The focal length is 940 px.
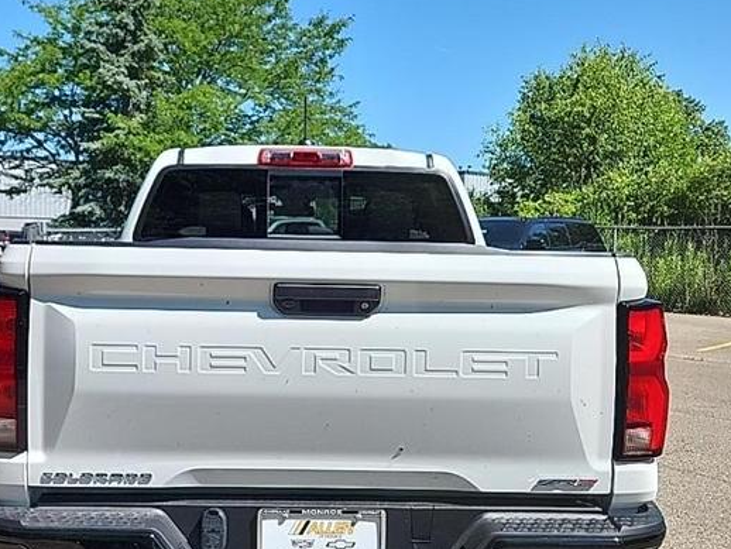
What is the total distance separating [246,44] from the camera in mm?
25113

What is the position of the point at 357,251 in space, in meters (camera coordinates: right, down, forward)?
(-0.02, -0.07, 2.81)

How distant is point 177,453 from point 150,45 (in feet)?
72.0

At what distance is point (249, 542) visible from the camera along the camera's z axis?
2.65 m

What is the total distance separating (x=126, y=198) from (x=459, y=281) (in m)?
21.9

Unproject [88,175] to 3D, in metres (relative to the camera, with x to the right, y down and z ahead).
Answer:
(-7.02, -2.51, 23.53)

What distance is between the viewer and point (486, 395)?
106 inches

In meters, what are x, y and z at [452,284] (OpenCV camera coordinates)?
(0.24, 0.03, 2.66)

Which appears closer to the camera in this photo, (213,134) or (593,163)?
(213,134)

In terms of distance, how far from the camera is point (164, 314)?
2610mm

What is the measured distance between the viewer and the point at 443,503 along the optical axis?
2728 millimetres

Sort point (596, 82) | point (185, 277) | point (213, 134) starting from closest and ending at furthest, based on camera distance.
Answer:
point (185, 277) < point (213, 134) < point (596, 82)

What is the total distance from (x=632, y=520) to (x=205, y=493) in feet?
4.05

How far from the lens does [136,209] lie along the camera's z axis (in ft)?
15.5

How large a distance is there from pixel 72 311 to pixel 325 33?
24704mm

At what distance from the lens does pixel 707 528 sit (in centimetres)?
538

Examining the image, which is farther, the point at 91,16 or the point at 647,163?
the point at 647,163

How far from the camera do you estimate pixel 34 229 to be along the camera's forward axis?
3.49 metres

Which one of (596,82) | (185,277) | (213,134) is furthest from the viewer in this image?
(596,82)

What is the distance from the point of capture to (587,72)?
31075 millimetres

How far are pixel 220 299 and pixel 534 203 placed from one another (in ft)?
88.2

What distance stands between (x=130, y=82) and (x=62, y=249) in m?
21.2

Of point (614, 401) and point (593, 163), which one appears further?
point (593, 163)
